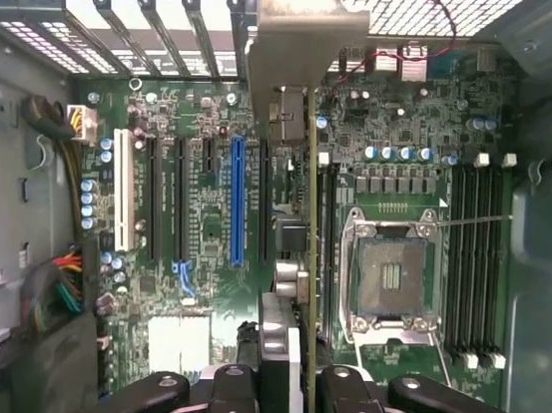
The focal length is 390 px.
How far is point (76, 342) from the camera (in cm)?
24.2
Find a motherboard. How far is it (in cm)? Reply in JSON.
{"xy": [184, 171], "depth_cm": 28.5}
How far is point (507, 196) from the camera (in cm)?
29.3
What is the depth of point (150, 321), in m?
0.29
